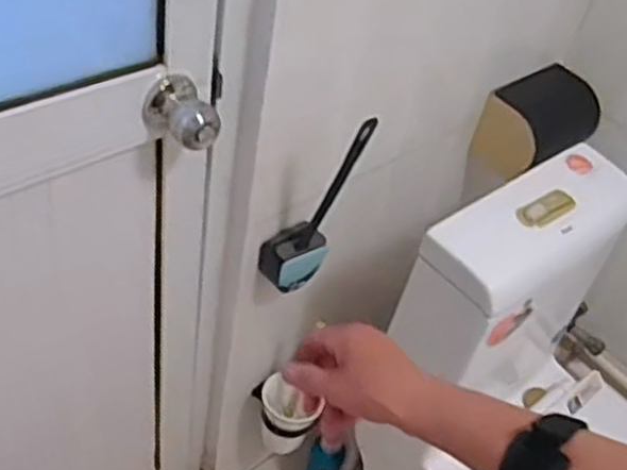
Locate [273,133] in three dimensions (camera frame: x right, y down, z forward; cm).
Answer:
(-4.7, -12.1, 96.1)

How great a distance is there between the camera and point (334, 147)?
105.9cm

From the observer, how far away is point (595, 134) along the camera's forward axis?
1.424 metres

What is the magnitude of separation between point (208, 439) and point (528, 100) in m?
0.845

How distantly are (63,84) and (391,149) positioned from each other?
1.805ft

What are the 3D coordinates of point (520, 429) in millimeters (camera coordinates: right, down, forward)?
(123, 116, 456)

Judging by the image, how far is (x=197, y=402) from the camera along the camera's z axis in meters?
1.292

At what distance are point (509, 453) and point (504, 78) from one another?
0.954 metres

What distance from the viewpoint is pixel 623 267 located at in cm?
152.5

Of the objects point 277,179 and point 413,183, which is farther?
point 413,183

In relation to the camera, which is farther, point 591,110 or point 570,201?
point 591,110

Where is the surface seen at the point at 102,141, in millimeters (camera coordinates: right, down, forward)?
(-220, -96, 856)

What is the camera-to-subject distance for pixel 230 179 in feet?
3.264

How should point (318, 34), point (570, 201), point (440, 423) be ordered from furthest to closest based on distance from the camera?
point (570, 201) → point (318, 34) → point (440, 423)

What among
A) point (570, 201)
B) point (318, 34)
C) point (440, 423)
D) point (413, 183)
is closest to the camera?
point (440, 423)

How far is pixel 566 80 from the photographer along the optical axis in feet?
4.574

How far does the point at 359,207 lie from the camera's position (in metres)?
1.236

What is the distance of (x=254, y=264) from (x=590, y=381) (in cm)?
62.0

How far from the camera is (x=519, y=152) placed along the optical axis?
4.264ft

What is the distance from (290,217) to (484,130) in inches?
16.81

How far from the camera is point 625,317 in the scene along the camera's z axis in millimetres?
1550

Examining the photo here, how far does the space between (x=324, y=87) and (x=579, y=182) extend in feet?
1.363

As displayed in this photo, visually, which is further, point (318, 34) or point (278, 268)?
point (278, 268)
